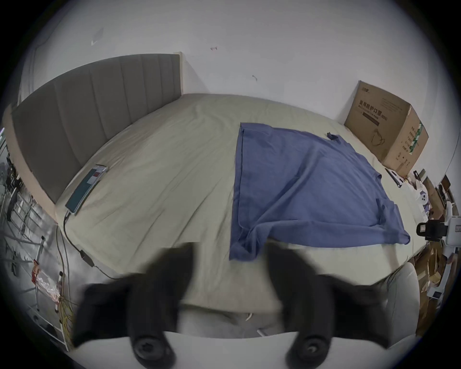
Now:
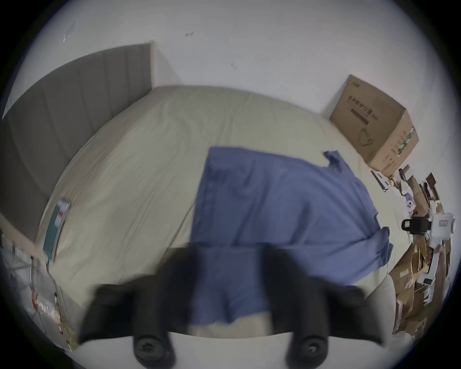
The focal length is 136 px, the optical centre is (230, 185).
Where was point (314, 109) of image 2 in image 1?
[329, 115]
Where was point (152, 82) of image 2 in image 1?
[181, 89]
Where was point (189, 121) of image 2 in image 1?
[221, 118]
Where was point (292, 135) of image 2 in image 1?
[309, 132]
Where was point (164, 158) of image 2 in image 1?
[203, 139]
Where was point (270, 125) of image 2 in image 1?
[290, 124]
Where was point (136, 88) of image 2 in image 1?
[168, 92]
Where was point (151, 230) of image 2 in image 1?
[192, 183]
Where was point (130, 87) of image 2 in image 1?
[163, 90]
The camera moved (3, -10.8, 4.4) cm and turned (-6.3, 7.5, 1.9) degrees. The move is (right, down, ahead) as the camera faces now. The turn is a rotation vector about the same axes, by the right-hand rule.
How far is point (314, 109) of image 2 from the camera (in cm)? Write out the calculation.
In image 1: (329, 115)
Lens distortion: too large to triangulate
Depth by eye ≈ 89.9 cm
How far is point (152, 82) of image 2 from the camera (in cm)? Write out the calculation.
In image 1: (181, 89)
Lens distortion: too large to triangulate
Depth by eye ≈ 69.7 cm
